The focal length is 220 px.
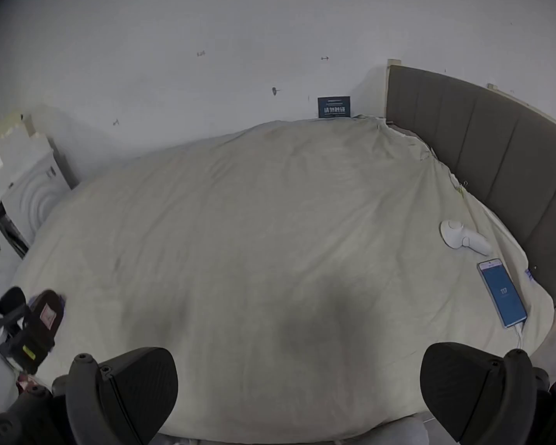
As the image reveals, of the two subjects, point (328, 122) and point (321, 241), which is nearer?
point (321, 241)

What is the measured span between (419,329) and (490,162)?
45.1 centimetres

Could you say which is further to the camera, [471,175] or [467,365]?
[471,175]

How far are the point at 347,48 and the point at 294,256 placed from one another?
1.075 meters

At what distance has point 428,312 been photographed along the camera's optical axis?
0.284m

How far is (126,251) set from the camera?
0.503 meters

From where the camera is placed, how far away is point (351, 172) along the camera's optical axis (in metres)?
0.595

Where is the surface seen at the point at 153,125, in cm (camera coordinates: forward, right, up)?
(108.4, -73.1, 56.2)

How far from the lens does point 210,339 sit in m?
0.322

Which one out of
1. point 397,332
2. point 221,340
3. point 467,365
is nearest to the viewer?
point 467,365

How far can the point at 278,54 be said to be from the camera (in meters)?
0.888

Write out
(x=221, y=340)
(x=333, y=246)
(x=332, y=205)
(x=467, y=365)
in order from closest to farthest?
(x=467, y=365), (x=221, y=340), (x=333, y=246), (x=332, y=205)

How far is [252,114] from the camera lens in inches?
42.87

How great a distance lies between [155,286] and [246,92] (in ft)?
3.288

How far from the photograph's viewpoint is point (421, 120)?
65.0 centimetres

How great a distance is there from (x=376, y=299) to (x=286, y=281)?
6.31 inches

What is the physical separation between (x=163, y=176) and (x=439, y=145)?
1012 mm

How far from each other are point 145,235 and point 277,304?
41.9cm

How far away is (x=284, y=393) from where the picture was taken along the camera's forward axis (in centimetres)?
24.8

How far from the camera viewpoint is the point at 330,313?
326 mm

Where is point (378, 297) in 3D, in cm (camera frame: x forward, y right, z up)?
(32.7, 16.6, -12.4)

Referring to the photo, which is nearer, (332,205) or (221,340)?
(221,340)

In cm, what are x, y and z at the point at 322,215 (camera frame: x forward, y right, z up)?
(48.6, 9.9, 1.5)
